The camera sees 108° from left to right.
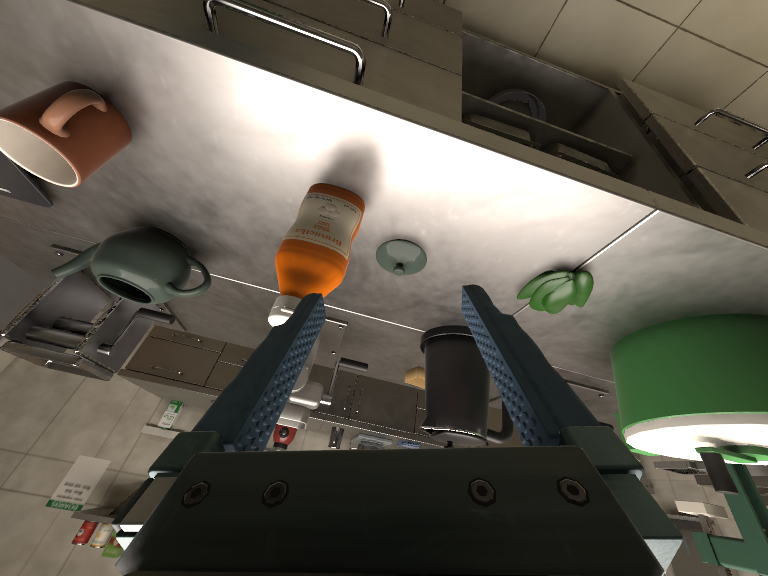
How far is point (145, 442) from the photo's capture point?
7.038 ft

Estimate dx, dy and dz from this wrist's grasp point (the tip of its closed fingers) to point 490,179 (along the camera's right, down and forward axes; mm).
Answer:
(124, -140, 176)

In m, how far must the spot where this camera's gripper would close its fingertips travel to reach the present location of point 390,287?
0.392

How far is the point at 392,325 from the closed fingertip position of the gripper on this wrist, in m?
0.526

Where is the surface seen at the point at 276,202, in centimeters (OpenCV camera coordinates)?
(-16.3, -12.9, 42.8)

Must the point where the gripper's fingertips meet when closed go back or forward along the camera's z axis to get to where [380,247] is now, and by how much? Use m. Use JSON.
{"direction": "forward", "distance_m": 0.288}

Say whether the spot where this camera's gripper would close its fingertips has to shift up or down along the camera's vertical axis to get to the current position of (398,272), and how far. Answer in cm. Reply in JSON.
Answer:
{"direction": "up", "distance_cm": 3.3}

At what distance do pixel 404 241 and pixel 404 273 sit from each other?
0.232ft

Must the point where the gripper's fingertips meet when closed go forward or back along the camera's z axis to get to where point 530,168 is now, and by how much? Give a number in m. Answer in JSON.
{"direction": "forward", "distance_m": 0.157}

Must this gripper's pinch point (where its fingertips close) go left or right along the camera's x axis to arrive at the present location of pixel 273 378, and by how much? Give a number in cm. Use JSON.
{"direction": "left", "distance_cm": 4.4}

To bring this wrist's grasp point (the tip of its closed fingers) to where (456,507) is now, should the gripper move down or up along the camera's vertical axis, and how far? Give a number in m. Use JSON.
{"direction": "down", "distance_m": 0.028}

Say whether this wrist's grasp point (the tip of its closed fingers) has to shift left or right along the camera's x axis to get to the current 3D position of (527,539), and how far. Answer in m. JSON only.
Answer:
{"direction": "right", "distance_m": 0.017}

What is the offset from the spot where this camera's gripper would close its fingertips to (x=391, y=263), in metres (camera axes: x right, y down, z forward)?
(0.008, -0.049, 0.299)

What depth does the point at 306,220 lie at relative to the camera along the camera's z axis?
0.341 m

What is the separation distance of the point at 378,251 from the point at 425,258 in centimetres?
7.7

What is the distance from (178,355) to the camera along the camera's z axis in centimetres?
189.8

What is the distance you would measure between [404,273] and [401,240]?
0.072m

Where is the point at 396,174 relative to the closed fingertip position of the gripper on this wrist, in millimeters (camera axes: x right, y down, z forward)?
(11, -152, 190)

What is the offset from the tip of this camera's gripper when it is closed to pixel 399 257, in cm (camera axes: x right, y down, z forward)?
(2.0, -5.7, 28.5)

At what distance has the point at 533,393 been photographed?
0.272 feet
